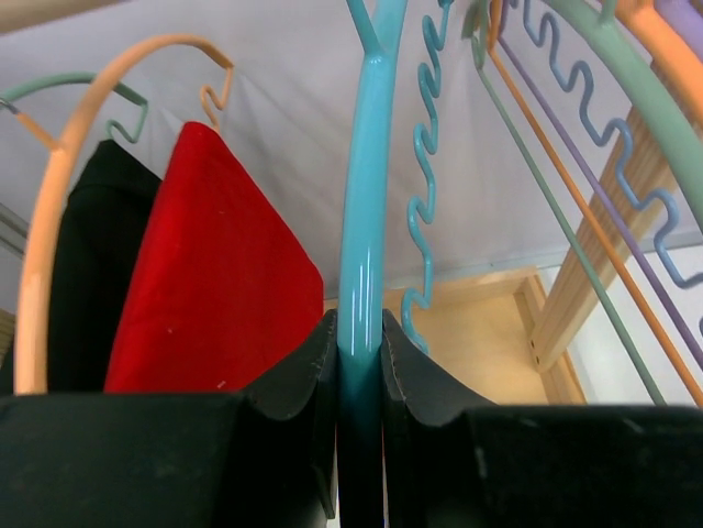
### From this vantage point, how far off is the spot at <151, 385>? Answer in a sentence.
Measured from the camera, the spot at <151, 385> is 222 millimeters away.

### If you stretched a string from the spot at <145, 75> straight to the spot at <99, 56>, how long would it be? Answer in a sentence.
The vector from the spot at <145, 75> to the spot at <99, 56> has a length of 40 millimeters.

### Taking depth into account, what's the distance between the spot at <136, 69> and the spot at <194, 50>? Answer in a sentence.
distance from the spot at <136, 69> to the spot at <194, 50> is roughly 62 millimeters

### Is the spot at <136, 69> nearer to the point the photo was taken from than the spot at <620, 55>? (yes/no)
No.

